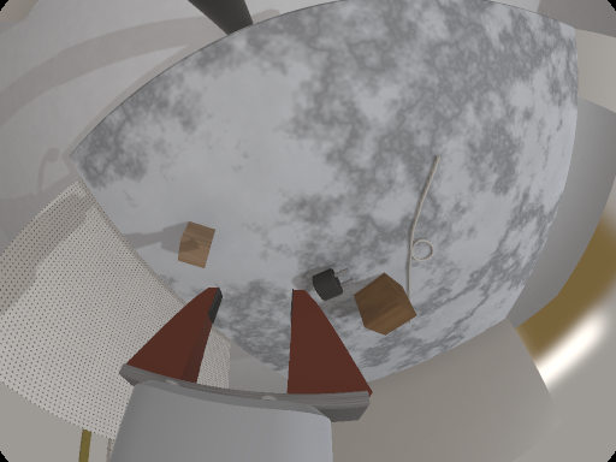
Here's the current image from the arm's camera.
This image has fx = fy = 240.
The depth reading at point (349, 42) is 4.9 inches.
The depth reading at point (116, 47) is 17.4 inches.
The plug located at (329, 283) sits 9.1 inches from the camera.
